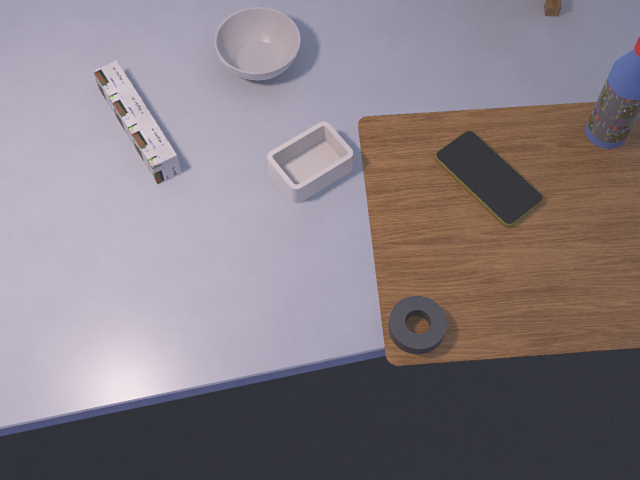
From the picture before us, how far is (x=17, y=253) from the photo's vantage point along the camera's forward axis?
1161 mm

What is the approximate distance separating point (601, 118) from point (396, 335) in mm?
413

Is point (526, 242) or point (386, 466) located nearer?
point (526, 242)

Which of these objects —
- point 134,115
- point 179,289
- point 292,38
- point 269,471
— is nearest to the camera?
point 179,289

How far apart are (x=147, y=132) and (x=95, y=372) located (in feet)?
1.074

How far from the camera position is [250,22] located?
131.2 cm

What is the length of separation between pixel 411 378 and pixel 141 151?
1.083 m

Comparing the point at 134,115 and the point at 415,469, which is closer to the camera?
the point at 134,115

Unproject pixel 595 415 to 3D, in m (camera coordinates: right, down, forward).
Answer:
(0.627, 0.399, 2.036)

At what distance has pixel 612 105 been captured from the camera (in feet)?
3.821

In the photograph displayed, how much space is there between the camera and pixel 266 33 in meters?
1.319

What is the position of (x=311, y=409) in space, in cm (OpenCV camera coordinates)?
(-1.9, 38.7, 204.0)

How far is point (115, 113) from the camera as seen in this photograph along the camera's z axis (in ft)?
4.103

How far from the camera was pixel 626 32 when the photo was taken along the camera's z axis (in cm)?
134.0

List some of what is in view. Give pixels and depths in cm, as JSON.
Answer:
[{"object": "cube", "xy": [552, 8], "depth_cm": 133.9}, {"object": "box", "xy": [137, 122], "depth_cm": 120.5}]

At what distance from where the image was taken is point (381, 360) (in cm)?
209.6

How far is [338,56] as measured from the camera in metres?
1.316

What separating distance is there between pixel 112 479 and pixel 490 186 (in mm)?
1187
